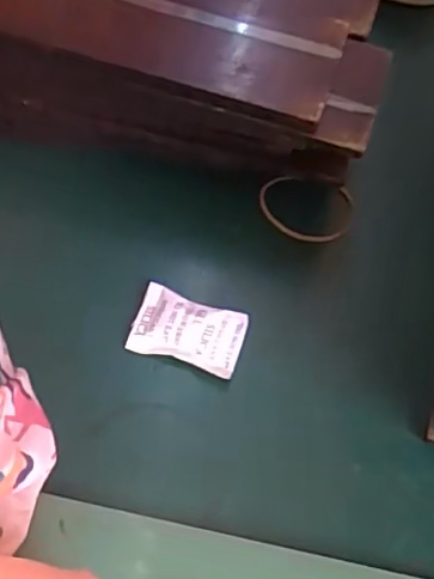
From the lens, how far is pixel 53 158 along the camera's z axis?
330 mm

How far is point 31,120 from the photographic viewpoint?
1.070 feet

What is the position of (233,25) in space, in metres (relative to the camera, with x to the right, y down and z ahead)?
(0.007, -0.117, 0.307)

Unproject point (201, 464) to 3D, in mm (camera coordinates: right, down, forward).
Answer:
(-6, 71, 267)

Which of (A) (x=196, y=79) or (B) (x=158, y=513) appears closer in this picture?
(B) (x=158, y=513)

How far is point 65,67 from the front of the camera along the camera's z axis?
0.293m

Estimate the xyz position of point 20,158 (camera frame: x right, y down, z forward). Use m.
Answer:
(-0.097, -0.064, 0.332)

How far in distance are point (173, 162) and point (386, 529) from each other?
189 mm

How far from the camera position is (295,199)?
1.118ft

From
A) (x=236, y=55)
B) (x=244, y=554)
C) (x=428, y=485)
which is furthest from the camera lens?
(x=236, y=55)

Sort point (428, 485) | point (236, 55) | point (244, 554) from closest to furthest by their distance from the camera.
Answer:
point (244, 554) → point (428, 485) → point (236, 55)

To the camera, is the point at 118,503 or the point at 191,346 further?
the point at 191,346

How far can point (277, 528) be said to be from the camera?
0.253 metres

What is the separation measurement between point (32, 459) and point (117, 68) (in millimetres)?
169

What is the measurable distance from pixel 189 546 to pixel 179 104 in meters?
0.181

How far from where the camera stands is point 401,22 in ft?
1.374

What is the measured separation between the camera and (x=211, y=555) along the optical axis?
245mm

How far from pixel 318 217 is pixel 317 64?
0.072 metres

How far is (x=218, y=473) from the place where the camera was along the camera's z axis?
265 millimetres

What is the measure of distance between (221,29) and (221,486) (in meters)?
0.198

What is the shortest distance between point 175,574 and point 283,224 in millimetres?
171

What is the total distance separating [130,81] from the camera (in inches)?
11.34

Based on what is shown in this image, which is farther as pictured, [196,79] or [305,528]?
[196,79]
